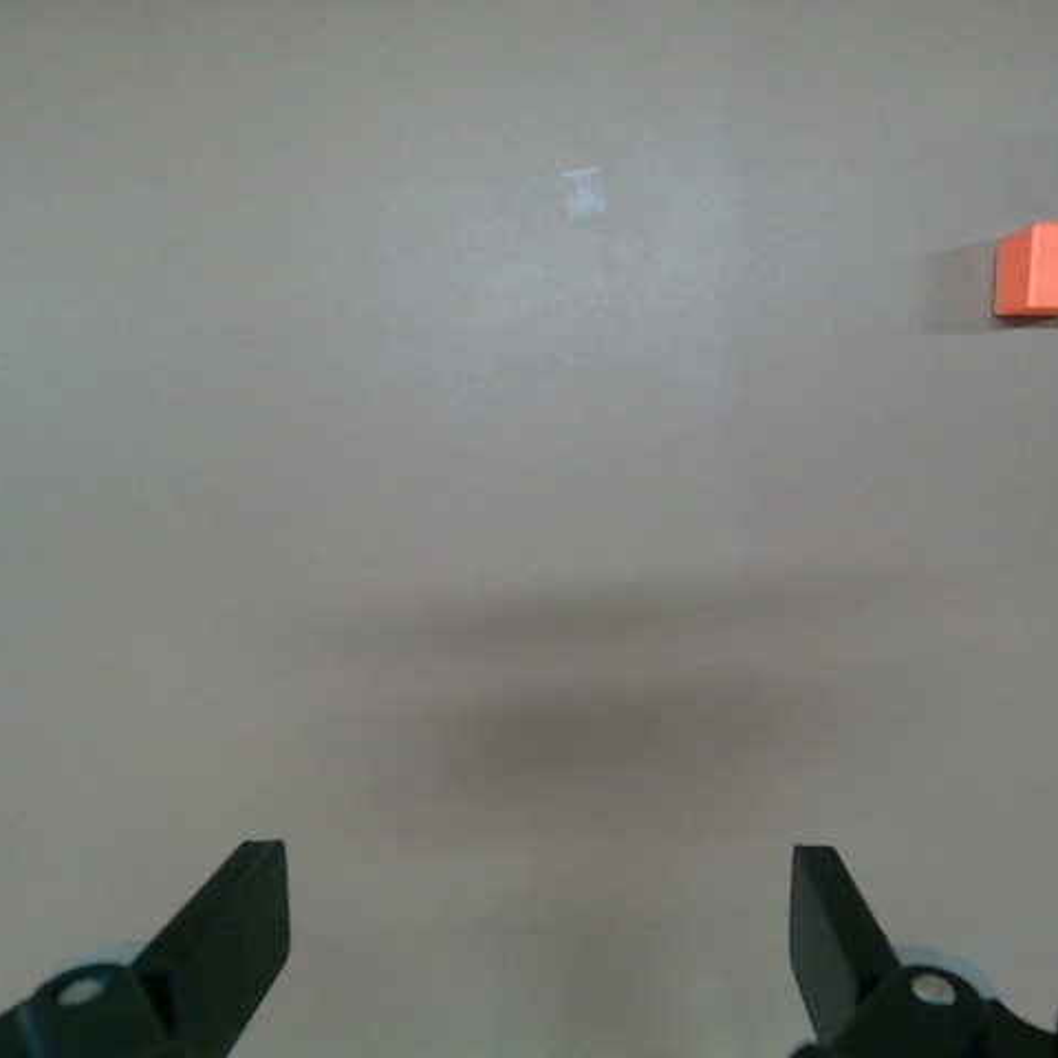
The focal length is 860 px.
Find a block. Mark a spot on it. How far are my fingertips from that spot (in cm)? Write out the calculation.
Where the fingertips would meet: pixel (544, 861), depth ≈ 16.4 cm
Block: pixel (1054, 263), depth ≈ 50.2 cm
Ahead = object depth - fingertip depth = 50.2 - 16.4 = 33.8 cm
Right of the fingertips ≈ 28.1 cm
Down from the fingertips ≈ -22.5 cm
Straight-line distance = √(ahead² + right² + down²) = √(33.8² + 28.1² + (-22.5)²) = 49.4 cm
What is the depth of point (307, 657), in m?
0.592
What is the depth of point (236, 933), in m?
0.129
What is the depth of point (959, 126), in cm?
53.5
